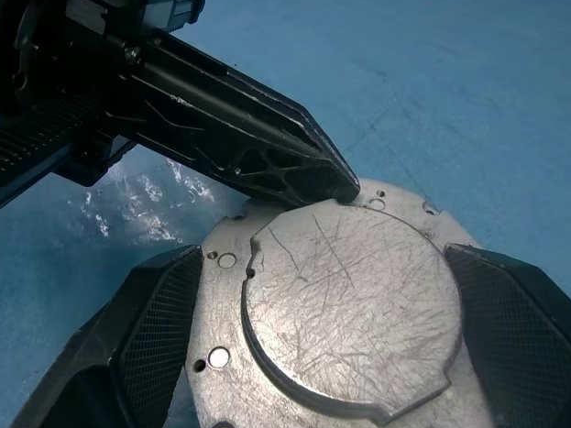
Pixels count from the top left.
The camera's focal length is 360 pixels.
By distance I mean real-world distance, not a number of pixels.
Pixel (536, 407) and pixel (455, 378) sit about 1.5 centimeters from each other.
Comparing pixel (154, 339) with pixel (296, 53), the object at greater depth is pixel (296, 53).
The segment joining pixel (290, 117) and pixel (296, 53) has a length of 16.1 centimeters.
The estimated distance from pixel (154, 339) to pixel (396, 379) is 5.0 centimeters.
From the camera's viewpoint, the closer of pixel (455, 378) and pixel (290, 117) is pixel (455, 378).
